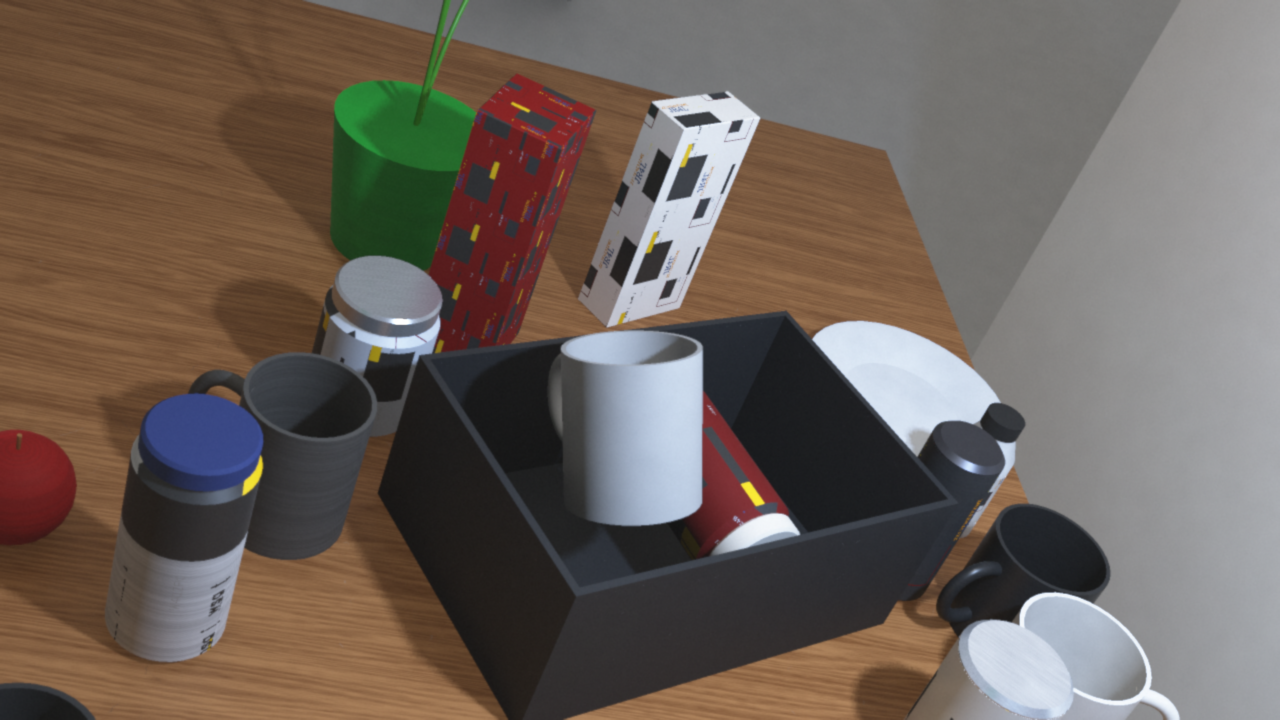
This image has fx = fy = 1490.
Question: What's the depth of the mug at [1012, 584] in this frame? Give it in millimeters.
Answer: 1011 mm.

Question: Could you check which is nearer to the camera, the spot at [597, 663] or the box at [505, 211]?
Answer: The spot at [597, 663].

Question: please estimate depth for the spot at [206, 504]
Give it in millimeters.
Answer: 750 mm.

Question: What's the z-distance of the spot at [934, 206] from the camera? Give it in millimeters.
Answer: 2958 mm.

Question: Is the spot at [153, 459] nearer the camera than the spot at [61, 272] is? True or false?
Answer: True.

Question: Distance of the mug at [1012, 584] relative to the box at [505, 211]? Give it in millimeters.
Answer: 428 mm.

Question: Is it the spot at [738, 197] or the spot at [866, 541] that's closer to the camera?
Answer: The spot at [866, 541].

